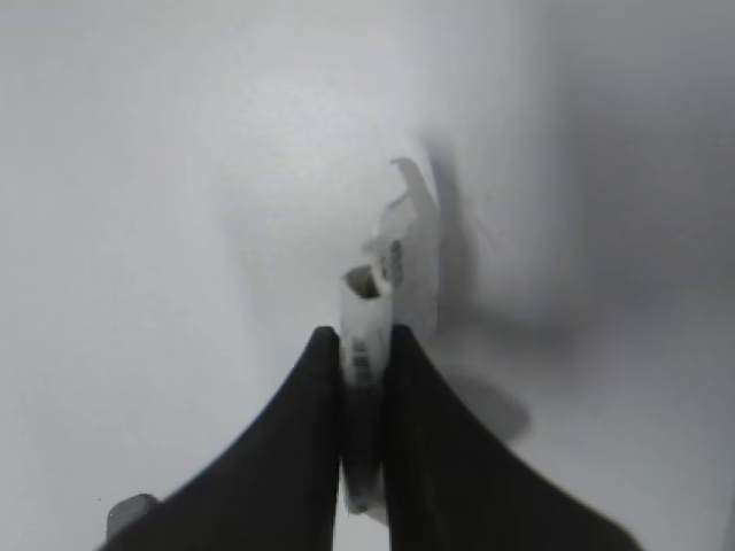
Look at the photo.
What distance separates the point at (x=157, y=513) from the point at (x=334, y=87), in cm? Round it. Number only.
9
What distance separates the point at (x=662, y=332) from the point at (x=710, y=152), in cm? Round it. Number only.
4
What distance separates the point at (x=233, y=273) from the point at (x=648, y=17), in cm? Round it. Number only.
10
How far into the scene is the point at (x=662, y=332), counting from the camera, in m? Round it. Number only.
0.13
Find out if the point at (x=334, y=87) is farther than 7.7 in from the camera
No
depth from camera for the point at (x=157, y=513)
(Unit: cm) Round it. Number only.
6
